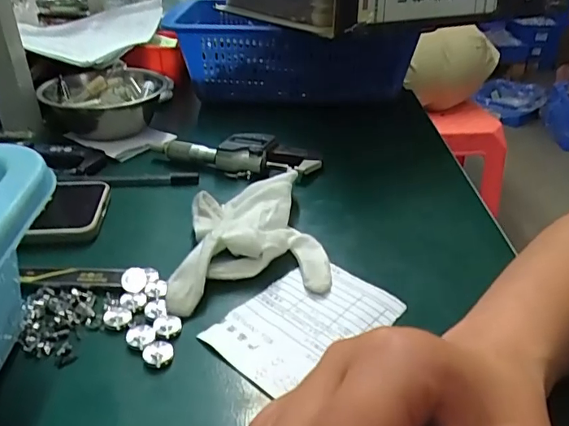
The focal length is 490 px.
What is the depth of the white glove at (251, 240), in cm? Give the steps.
Edges: (167, 289), (330, 261)
True size ≈ 11.3 cm
Apparent size = sqrt((330 - 167)^2 + (289 - 261)^2) = 165 px
Depth = focal length * true size / apparent size = 490 * 11.3 / 165 = 33.6 cm
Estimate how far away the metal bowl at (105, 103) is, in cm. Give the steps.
Edges: (39, 103), (172, 80)
True size ≈ 14.4 cm
Apparent size = sqrt((172 - 39)^2 + (103 - 80)^2) = 135 px
Depth = focal length * true size / apparent size = 490 * 14.4 / 135 = 52.3 cm
